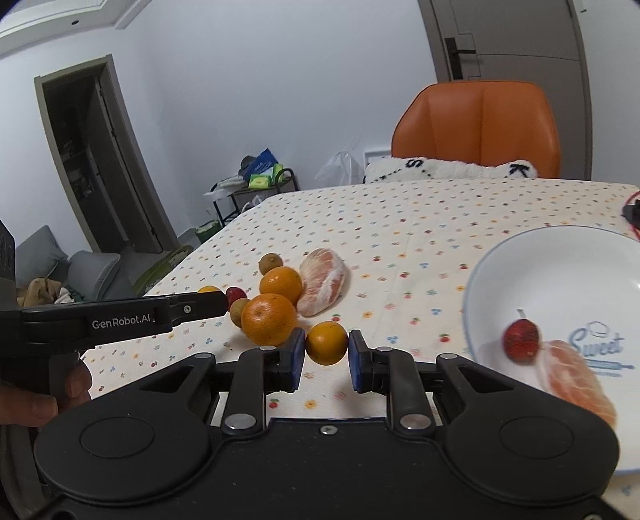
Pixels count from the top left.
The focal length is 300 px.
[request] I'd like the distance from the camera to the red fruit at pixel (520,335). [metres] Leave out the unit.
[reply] 0.145
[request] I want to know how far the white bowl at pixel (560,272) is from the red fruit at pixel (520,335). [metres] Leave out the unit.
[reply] 0.092
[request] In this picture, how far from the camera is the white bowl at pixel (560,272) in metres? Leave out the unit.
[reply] 0.187
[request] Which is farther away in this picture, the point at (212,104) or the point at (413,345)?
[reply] point at (212,104)
